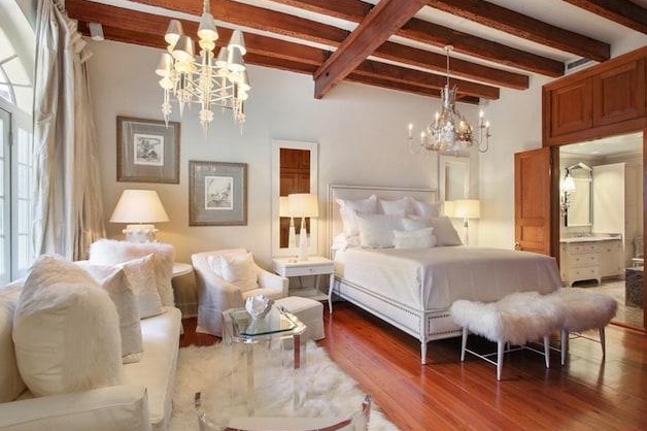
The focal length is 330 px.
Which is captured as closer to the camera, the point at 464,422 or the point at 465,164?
the point at 464,422

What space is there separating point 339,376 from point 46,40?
10.5 feet

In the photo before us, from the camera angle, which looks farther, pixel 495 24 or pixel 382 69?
pixel 382 69

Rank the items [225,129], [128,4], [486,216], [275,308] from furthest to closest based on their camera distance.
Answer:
[486,216] → [225,129] → [128,4] → [275,308]

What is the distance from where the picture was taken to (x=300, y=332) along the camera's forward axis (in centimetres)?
197

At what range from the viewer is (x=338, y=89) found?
4441mm

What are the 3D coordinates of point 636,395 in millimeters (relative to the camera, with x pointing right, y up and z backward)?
(1970, -1133, -2087)

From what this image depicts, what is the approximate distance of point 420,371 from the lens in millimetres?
2438

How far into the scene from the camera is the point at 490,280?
2.77 metres

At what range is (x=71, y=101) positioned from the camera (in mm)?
2574

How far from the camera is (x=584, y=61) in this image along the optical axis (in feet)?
12.8

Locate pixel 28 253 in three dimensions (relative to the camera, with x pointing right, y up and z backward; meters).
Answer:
(-2.27, -0.29, -2.52)

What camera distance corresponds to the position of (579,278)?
5.10m

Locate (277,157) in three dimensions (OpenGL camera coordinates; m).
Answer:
(-0.57, 0.72, -4.08)

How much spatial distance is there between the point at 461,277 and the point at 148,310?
7.66ft

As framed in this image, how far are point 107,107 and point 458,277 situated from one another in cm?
375

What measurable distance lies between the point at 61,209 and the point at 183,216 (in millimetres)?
1213

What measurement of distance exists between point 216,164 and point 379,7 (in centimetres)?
229

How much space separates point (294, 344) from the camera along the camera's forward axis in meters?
2.03

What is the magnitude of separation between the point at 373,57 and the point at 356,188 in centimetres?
161

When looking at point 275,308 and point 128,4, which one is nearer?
point 275,308

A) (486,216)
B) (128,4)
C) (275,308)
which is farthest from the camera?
(486,216)

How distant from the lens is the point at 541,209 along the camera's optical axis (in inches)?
166
